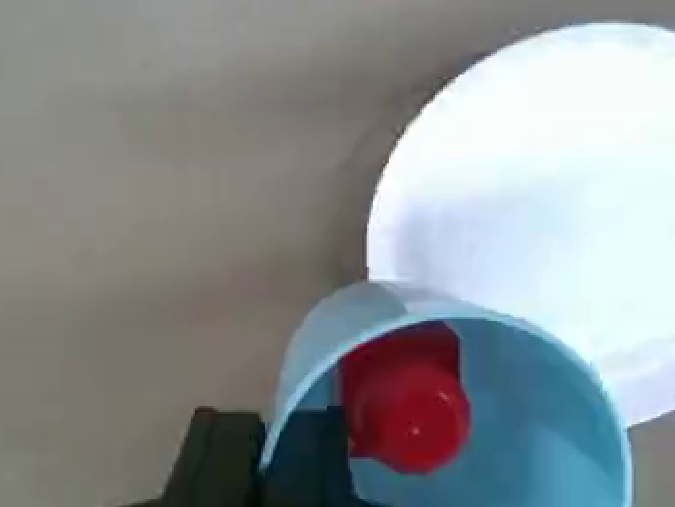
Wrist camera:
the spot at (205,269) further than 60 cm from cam No
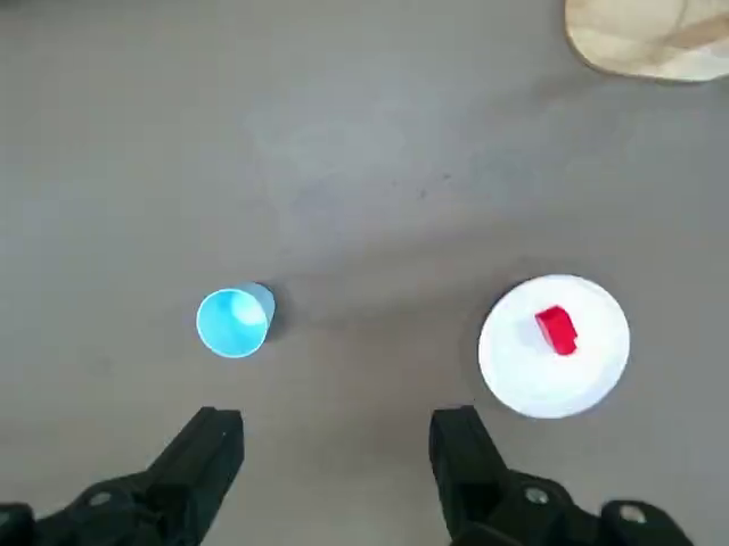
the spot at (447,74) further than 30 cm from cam Yes
